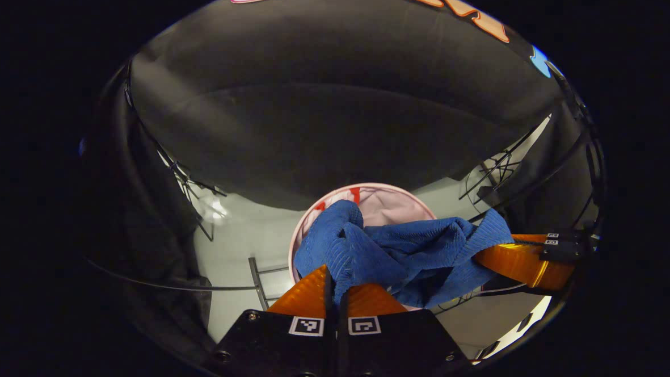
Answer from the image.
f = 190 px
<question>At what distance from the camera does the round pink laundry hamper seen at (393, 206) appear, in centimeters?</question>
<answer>49.7</answer>
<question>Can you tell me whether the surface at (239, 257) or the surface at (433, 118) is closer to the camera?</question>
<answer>surface at (433, 118)</answer>
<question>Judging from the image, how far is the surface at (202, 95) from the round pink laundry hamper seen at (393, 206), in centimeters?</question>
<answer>63.5</answer>
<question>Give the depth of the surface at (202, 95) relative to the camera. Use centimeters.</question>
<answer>30.9</answer>
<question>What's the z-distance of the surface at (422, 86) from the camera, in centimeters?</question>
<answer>33.3</answer>
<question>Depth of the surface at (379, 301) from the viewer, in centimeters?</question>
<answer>8.8</answer>
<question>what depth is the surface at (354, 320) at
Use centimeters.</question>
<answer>6.3</answer>
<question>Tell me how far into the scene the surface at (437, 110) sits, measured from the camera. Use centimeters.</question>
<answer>38.8</answer>
